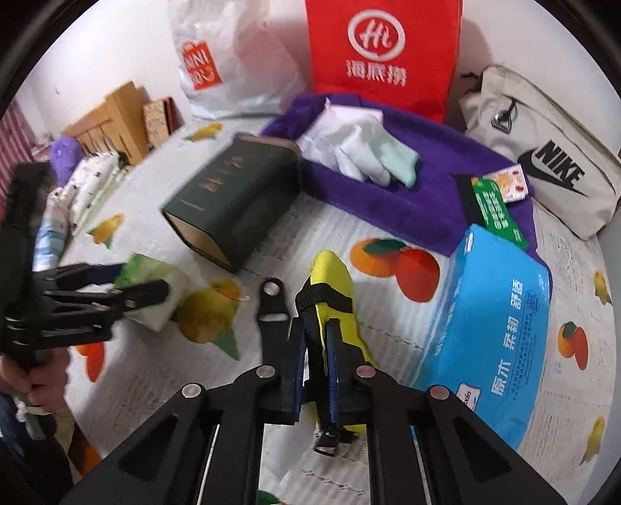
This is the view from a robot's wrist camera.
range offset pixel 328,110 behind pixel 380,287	3.4 inches.
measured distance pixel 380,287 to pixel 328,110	9.8 inches.
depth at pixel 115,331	6.9 inches.
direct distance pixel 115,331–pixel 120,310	4.3 inches.
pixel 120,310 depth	4.4 inches.
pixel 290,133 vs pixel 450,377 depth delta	7.1 inches.
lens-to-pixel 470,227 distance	6.1 inches.
